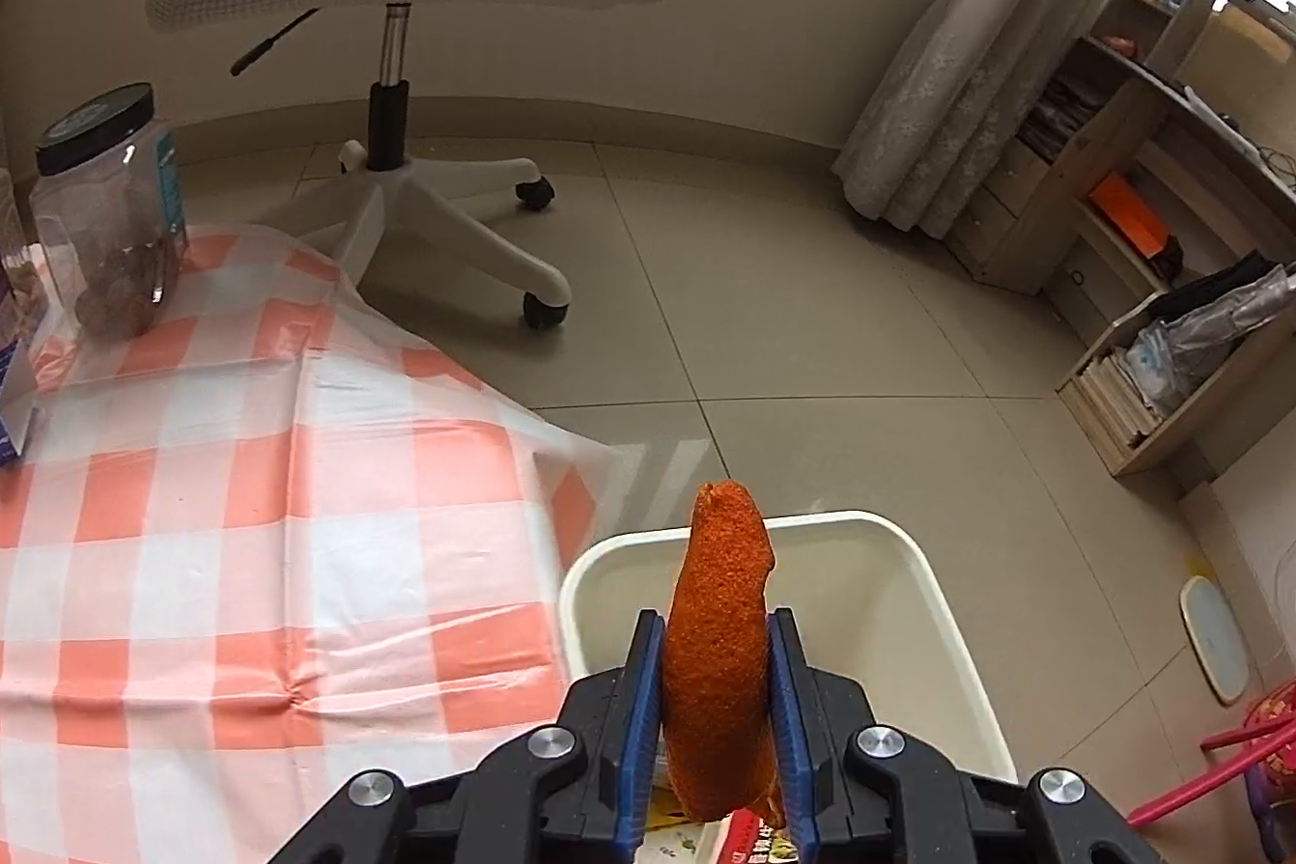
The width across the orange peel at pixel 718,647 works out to 0.02 metres.
